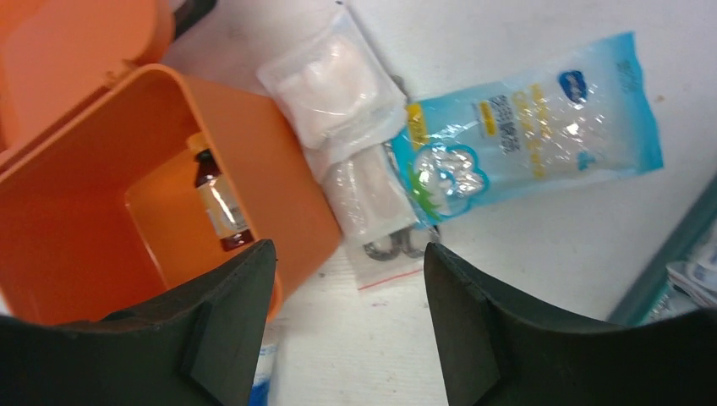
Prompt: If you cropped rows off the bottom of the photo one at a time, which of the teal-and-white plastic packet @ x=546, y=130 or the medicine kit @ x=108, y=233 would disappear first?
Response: the medicine kit

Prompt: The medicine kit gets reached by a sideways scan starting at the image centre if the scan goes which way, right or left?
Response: left

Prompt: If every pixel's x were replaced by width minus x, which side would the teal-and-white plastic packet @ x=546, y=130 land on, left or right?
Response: left

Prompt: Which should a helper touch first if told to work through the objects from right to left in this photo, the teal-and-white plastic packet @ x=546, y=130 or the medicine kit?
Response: the teal-and-white plastic packet

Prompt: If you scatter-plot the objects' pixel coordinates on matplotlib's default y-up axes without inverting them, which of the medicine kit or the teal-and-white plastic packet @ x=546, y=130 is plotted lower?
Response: the teal-and-white plastic packet

